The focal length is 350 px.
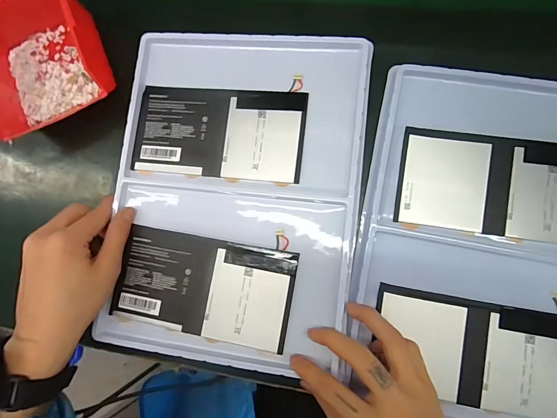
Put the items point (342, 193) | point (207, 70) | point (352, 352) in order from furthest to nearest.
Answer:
1. point (207, 70)
2. point (342, 193)
3. point (352, 352)

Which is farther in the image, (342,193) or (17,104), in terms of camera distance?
(17,104)

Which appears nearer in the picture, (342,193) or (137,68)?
(342,193)

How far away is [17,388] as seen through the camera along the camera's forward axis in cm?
27.4

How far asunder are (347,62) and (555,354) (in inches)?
12.60

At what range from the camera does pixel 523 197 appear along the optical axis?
1.023 feet

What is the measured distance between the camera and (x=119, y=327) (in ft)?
1.110

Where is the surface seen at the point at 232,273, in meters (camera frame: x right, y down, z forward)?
(-0.044, 0.061, 0.329)

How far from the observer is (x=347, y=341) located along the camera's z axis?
0.282 metres

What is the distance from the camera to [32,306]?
11.45 inches

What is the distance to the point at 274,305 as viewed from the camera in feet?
1.049

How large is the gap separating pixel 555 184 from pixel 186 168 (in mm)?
345

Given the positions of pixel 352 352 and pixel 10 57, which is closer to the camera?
pixel 352 352

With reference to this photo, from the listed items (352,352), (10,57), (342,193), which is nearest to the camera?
(352,352)

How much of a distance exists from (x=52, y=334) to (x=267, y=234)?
0.659 feet

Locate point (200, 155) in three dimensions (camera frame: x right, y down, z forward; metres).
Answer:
(-0.079, -0.055, 0.351)

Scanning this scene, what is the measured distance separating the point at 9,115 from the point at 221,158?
23.4 centimetres

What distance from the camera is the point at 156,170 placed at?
35.9 cm

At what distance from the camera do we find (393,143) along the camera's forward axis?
33.3 centimetres

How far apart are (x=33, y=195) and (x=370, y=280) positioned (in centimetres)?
37.3

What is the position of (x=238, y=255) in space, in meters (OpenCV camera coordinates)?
(-0.038, 0.045, 0.331)

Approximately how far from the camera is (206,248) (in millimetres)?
336

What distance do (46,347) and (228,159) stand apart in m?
0.224
